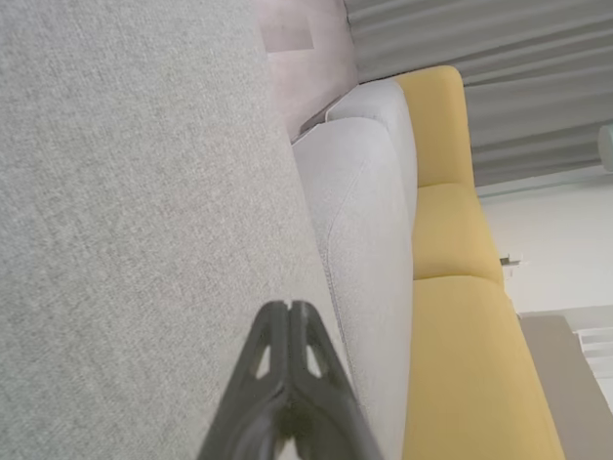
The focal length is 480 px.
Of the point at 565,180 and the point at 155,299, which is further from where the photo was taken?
the point at 565,180

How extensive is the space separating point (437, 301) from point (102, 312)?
1513 millimetres

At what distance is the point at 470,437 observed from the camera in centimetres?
98.1

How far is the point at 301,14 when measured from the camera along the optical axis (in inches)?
83.69

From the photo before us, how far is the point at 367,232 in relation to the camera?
81.4cm

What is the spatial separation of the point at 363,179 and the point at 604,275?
1624mm

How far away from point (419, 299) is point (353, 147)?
0.687 metres

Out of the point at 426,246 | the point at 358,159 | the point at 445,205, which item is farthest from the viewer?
the point at 445,205

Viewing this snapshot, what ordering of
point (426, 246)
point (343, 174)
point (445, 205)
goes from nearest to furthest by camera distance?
point (343, 174)
point (426, 246)
point (445, 205)

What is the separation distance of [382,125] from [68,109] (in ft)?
4.771

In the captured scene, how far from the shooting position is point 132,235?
180mm

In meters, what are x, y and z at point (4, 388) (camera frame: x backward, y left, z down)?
(-0.122, 0.083, 0.043)

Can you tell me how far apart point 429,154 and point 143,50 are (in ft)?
8.861

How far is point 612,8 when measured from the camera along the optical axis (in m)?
3.152

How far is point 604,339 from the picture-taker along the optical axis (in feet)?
6.140

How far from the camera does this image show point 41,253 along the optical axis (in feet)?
0.462

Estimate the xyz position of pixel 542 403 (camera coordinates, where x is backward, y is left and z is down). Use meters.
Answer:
(-1.091, -0.547, 0.404)

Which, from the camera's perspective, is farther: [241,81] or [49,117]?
[241,81]

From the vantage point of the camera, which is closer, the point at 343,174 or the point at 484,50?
the point at 343,174

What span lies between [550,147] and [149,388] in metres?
3.830

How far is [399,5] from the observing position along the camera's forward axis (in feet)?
11.097

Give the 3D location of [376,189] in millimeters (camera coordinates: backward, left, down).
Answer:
(-1014, -144, -81)

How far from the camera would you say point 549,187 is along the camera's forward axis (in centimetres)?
332.2
